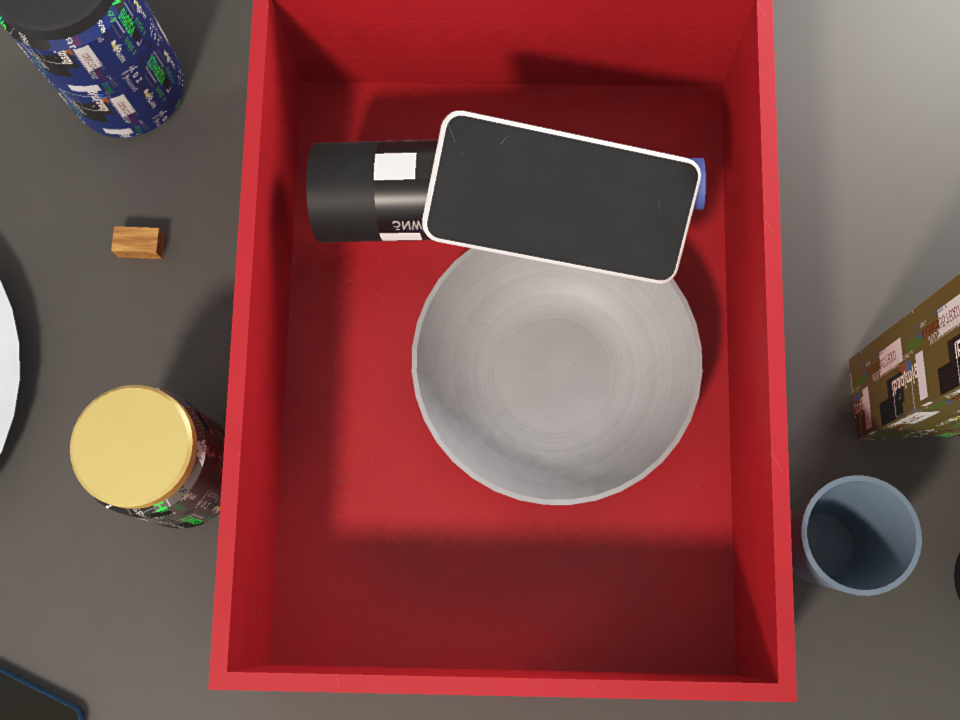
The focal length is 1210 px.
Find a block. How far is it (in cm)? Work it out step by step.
Position in the image: (138, 242)
Opposite edges: (112, 241), (163, 243)
Apparent size = sqrt((163 - 112)**2 + (243 - 241)**2) = 51 px
Actual size ~ 3.3 cm
Distance = focal length * actual size / apparent size = 1210 * 3.3 / 51 = 78.3 cm
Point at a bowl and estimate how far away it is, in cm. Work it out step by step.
Position in the image: (554, 375)
Opposite edges: (412, 361), (695, 404)
Apparent size = sqrt((695 - 412)**2 + (404 - 361)**2) = 286 px
Actual size ~ 17.2 cm
Distance = focal length * actual size / apparent size = 1210 * 17.2 / 286 = 72.8 cm
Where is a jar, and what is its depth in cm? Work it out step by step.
Position in the image: (150, 456)
Opposite edges: (141, 519), (152, 386)
Apparent size = sqrt((152 - 141)**2 + (519 - 386)**2) = 133 px
Actual size ~ 7.3 cm
Distance = focal length * actual size / apparent size = 1210 * 7.3 / 133 = 66.4 cm
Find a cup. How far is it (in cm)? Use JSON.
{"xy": [856, 537], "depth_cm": 73.9}
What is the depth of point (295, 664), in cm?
73.8
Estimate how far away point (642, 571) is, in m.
0.746
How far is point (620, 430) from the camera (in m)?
0.755
